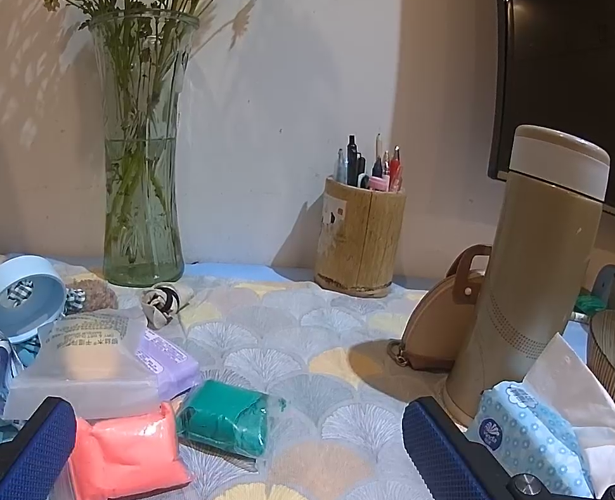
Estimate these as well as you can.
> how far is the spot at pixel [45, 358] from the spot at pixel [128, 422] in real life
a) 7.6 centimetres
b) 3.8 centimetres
a)
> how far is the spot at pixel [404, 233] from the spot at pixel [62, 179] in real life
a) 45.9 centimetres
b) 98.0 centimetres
a)
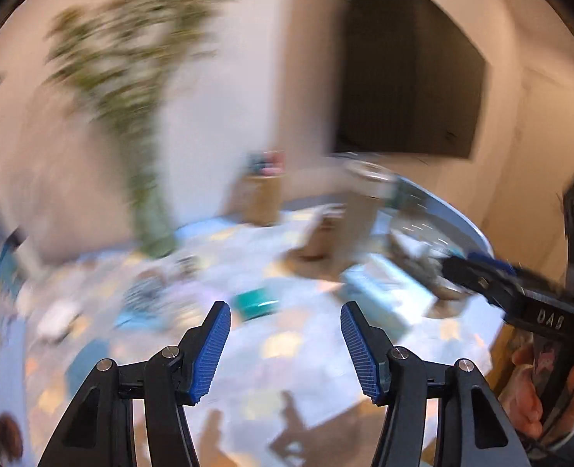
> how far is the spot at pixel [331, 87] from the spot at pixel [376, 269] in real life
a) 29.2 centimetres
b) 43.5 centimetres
b)
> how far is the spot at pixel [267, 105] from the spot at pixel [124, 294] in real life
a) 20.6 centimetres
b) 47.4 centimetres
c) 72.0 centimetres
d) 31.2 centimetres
b)
